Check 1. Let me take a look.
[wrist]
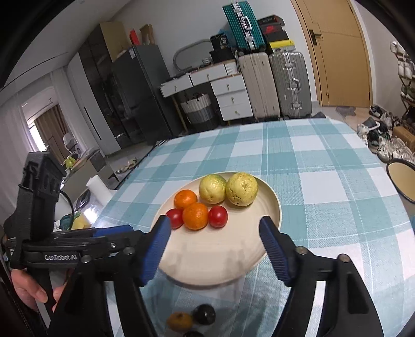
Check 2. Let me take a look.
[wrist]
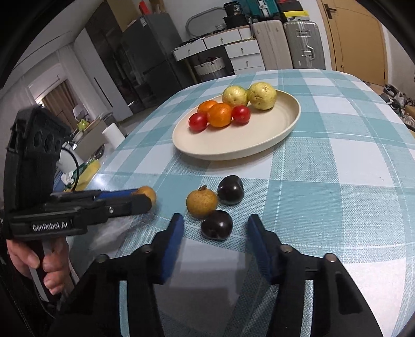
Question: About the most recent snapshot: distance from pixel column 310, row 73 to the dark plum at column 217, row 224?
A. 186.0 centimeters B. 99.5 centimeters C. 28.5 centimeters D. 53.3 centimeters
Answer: D

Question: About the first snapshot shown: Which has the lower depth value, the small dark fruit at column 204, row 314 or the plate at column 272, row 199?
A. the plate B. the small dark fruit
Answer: B

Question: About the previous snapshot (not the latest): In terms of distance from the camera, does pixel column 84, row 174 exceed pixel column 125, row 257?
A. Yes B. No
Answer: A

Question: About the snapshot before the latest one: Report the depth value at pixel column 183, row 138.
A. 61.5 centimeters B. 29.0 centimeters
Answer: A

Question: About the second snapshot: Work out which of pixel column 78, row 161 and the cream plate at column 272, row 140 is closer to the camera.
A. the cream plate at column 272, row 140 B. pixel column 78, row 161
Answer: A

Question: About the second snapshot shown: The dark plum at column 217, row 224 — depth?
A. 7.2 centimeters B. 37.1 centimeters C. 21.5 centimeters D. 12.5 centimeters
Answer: D

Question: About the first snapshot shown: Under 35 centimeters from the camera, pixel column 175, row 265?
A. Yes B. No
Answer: A

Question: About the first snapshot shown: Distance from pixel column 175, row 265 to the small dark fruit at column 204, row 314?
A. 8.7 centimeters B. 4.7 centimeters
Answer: A

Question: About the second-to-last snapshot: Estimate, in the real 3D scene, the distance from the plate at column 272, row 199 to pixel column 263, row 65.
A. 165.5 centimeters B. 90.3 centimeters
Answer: A

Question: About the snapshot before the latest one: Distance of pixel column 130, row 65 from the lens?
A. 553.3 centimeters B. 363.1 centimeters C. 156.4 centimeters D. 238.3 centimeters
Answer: C

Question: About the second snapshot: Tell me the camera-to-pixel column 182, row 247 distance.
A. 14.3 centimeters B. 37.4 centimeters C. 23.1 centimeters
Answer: A

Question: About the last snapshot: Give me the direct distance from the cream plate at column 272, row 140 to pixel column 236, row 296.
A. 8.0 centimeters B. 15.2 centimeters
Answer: B

